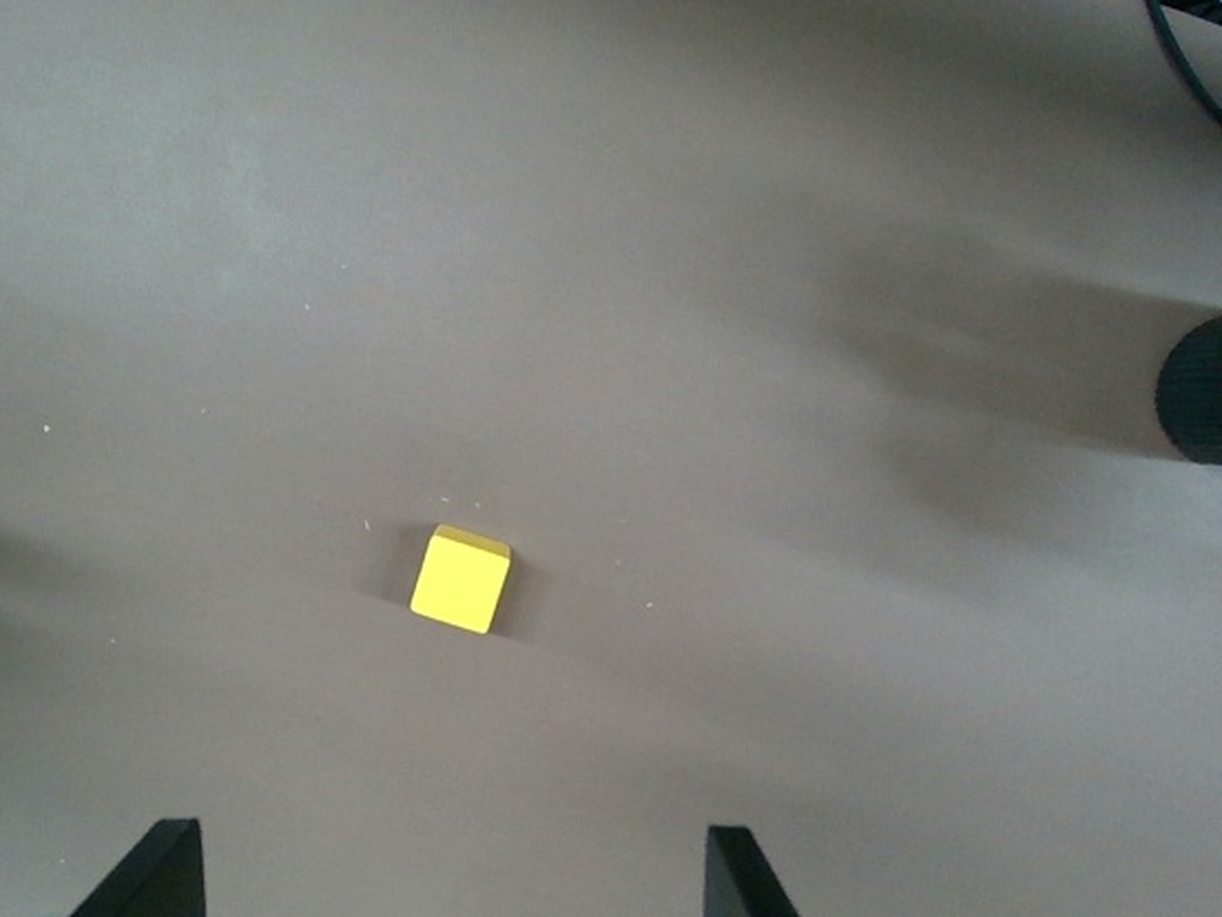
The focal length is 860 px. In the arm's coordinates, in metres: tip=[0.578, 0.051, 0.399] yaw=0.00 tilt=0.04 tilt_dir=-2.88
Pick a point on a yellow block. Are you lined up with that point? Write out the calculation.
Yellow block: at (465, 565)
Going straight down, the gripper lands at: (518, 548)
Gap right in the image ≈ -0.030 m
Gap up in the image ≈ -0.003 m
Image right, in the arm's axes = (cos(yaw), sin(yaw)) = (cos(0.00), sin(0.00)) = (1.000, 0.000)
Image up, in the arm's axes = (-sin(yaw), cos(yaw)) = (0.000, 1.000)
Move = gap right · image right + gap up · image up = -0.030 · (1.000, 0.000) + (-0.003) · (0.000, 1.000) = (-0.030, -0.003) m
Target = tip + move = (0.578, 0.051) + (-0.030, -0.003) = (0.548, 0.048) m
Distance to move = √((-0.030)² + (-0.003)²) = 0.030 m
Lined up (within 0.02 m)? 0.030 ≥ 0.02, so no
